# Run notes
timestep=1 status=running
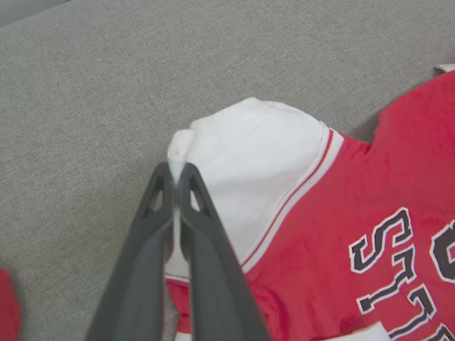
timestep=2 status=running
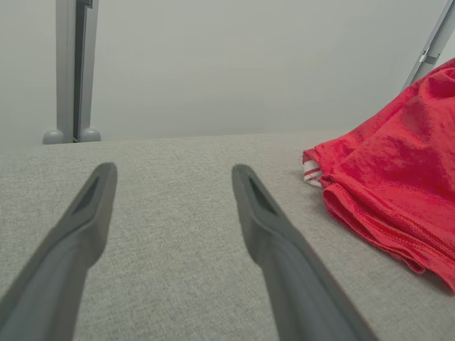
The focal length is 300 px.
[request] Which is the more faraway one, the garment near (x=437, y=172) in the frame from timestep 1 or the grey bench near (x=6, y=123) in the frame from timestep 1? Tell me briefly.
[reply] I'd go with the garment.
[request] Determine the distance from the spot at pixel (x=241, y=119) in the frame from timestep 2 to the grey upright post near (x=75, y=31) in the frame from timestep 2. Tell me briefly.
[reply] Roughly 45.1 cm in a straight line.
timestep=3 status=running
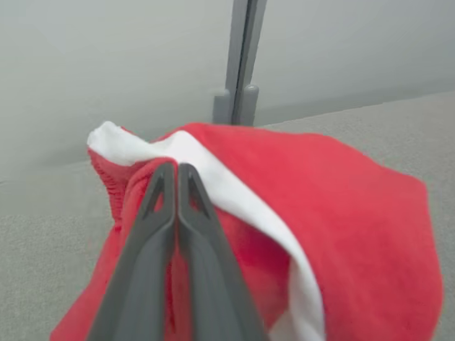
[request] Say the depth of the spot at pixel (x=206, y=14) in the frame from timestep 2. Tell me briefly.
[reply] Maybe 58.7 cm.
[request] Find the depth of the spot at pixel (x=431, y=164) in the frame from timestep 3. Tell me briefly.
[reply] Roughly 45.3 cm.
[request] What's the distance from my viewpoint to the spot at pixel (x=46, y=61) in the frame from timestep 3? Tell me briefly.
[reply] Estimated at 52.2 cm.
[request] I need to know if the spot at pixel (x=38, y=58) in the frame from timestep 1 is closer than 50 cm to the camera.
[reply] Yep.
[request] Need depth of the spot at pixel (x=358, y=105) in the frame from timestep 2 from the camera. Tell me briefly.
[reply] Around 104.1 cm.
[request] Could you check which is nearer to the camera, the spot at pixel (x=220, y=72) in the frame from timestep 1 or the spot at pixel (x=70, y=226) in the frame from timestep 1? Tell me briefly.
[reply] I'd say the spot at pixel (x=70, y=226) in the frame from timestep 1.
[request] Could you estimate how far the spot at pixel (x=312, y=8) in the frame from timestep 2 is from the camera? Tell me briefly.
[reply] That's 71.8 cm.
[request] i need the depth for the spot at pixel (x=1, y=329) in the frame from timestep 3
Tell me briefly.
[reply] 29.1 cm, roughly.
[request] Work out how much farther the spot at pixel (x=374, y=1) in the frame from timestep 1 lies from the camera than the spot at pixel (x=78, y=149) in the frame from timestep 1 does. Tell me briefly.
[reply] Roughly 11.1 cm farther from the camera.
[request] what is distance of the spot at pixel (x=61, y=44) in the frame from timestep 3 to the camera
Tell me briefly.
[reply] 50.9 cm, roughly.
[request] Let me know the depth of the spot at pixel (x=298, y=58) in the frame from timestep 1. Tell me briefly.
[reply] I'd estimate 29.3 cm.
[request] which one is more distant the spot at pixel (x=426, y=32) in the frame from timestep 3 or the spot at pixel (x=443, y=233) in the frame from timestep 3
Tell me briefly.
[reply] Looks like the spot at pixel (x=426, y=32) in the frame from timestep 3.
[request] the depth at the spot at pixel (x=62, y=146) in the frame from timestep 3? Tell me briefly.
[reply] Approximately 70.4 cm.
